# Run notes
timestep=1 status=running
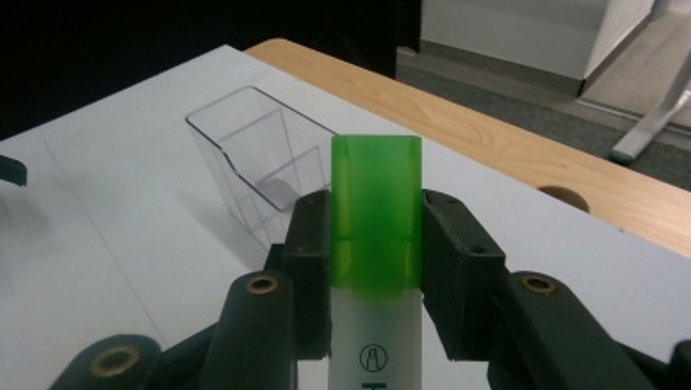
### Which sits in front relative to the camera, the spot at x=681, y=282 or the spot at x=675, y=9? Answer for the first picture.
the spot at x=681, y=282

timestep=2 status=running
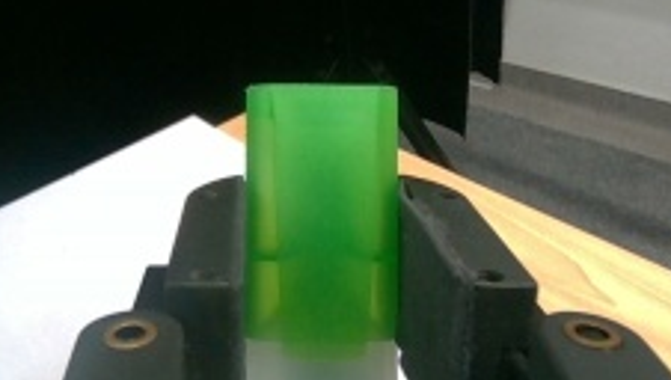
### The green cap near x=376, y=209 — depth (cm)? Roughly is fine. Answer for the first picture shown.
9 centimeters

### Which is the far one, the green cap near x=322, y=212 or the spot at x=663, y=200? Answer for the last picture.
the spot at x=663, y=200

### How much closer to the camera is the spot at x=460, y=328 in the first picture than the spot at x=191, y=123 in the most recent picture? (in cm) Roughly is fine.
51 centimeters

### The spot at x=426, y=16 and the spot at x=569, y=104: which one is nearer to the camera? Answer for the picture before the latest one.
the spot at x=569, y=104

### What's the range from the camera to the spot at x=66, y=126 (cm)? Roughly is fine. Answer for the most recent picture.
106 centimeters

